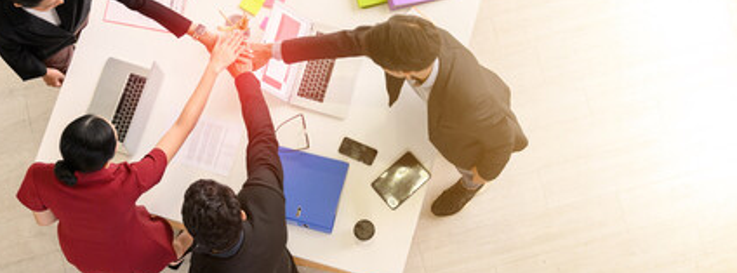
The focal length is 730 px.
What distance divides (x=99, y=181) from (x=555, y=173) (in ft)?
6.91

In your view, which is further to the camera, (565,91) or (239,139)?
(565,91)

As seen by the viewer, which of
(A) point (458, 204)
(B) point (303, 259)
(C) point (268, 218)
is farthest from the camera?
(A) point (458, 204)

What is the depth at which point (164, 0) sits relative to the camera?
2.90 metres

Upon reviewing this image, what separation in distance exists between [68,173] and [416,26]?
116 cm

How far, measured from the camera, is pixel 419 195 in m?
2.67

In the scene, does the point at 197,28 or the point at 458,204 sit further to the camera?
the point at 458,204

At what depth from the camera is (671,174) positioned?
3514 millimetres

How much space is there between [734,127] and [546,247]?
1.16m

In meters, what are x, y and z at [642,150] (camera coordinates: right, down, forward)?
(1.37, 0.07, 3.55)

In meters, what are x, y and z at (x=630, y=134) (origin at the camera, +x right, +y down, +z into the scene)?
(1.32, -0.01, 3.57)

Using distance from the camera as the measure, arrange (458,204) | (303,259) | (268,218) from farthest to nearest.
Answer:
1. (458,204)
2. (303,259)
3. (268,218)

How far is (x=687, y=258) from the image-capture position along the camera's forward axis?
11.2ft

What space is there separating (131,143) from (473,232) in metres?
1.61

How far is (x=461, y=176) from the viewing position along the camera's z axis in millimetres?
3321

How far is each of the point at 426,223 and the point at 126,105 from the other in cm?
147

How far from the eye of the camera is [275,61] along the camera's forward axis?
277 cm

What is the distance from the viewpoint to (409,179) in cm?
267

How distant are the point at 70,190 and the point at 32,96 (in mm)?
1562

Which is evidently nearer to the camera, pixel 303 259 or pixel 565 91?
pixel 303 259

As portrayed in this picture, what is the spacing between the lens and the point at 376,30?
90.2 inches

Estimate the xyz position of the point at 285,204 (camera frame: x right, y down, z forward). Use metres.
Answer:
(-0.29, 0.24, 2.62)

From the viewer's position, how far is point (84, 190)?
7.86 ft
